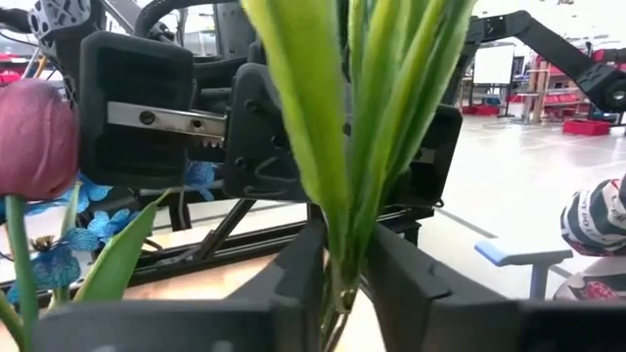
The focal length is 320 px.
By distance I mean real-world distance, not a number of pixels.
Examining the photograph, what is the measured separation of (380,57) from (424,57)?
0.039ft

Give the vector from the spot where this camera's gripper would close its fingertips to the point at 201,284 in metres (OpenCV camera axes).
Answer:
(-0.204, 0.159, 0.424)

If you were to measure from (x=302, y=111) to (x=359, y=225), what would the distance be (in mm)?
37

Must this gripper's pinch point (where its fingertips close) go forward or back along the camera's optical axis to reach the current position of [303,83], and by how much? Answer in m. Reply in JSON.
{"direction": "back", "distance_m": 0.031}

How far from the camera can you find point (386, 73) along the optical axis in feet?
0.28

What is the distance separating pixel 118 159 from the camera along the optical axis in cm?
14.5

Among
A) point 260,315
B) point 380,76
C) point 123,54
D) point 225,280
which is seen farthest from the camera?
point 225,280

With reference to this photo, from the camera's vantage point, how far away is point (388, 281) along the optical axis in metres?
0.08

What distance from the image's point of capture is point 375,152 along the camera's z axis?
0.09 meters

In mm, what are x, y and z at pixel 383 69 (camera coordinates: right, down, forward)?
(18, -29, 85)

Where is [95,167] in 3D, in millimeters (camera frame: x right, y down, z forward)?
(-99, -5, 141)

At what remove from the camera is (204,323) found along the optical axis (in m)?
0.04

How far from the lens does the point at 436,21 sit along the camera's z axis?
0.271 feet

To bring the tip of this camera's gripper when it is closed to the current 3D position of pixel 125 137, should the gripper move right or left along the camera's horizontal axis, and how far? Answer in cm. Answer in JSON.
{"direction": "left", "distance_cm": 9.7}

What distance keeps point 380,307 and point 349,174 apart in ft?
0.12

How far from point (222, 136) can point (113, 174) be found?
0.05 metres

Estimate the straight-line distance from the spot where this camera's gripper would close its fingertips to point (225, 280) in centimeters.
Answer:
48.5

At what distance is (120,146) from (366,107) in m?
0.12

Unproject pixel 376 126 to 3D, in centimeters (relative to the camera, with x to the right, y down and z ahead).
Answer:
(1.7, -1.5, 8.8)

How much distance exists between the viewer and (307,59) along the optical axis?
0.251ft

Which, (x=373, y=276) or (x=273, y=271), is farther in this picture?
(x=373, y=276)

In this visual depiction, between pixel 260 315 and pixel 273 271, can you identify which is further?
pixel 273 271

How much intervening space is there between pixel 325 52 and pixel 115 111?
0.11 metres

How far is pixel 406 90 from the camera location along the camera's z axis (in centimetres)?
8.5

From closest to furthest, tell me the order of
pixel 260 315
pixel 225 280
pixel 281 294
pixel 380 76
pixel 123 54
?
pixel 260 315 < pixel 281 294 < pixel 380 76 < pixel 123 54 < pixel 225 280

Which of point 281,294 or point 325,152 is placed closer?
point 281,294

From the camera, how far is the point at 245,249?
0.60m
